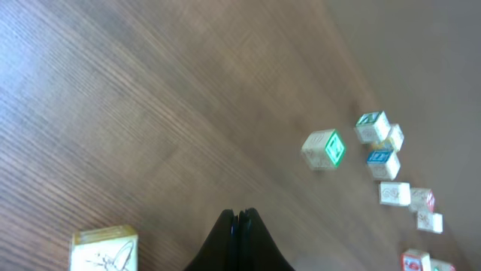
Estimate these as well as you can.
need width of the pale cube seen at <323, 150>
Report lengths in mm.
47 mm
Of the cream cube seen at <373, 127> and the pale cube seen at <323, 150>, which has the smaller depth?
the pale cube
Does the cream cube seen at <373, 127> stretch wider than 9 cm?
no
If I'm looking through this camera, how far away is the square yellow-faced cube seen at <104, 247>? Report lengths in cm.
12.2 cm
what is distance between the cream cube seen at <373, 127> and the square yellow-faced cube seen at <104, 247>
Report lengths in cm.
32.8 cm
